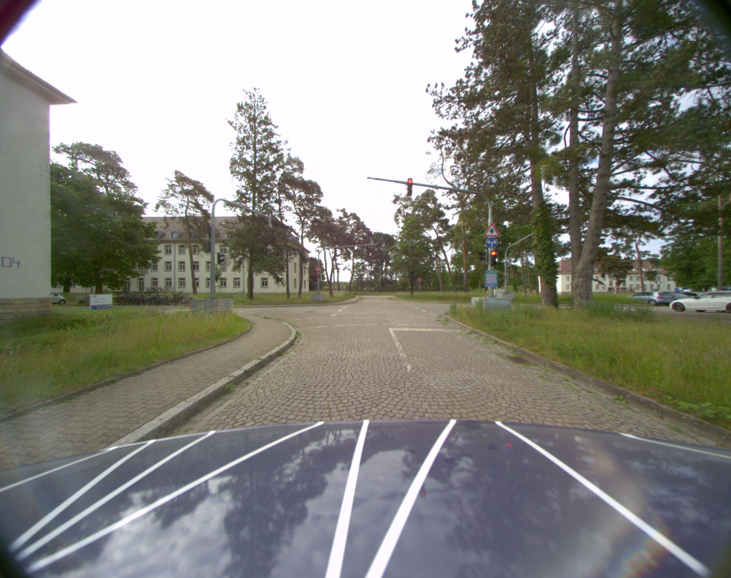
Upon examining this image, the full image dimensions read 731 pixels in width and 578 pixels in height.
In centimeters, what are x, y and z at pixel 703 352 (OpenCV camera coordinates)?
(697, 126, 532)

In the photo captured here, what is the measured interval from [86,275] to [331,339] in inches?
1198

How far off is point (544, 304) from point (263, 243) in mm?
25401

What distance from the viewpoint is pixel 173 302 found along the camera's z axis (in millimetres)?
24925

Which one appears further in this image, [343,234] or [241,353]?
[343,234]

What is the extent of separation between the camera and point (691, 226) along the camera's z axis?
12.6m

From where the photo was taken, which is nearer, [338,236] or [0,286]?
[0,286]

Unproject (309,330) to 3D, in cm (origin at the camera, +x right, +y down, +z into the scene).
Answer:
(-254, 169, 1127)

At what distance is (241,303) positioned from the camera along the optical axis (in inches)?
1001

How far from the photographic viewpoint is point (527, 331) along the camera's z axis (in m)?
8.18

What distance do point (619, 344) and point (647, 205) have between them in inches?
565

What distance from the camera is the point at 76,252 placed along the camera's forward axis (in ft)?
70.2

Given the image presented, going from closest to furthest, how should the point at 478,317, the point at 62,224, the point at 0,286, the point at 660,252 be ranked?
the point at 478,317, the point at 0,286, the point at 62,224, the point at 660,252

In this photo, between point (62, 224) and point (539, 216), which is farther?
point (62, 224)

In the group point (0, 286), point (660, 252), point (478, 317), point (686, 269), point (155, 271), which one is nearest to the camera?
point (478, 317)

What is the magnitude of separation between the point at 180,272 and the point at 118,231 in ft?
114

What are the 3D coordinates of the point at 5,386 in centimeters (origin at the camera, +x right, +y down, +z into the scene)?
(-477, 125, 338)

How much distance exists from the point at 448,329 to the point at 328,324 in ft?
18.6

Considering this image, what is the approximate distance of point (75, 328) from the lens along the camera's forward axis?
12795 millimetres

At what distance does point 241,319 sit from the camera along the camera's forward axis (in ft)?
42.3

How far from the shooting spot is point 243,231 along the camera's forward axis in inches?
1050

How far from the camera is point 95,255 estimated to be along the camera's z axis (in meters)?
23.9

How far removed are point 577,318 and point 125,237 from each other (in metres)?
36.3
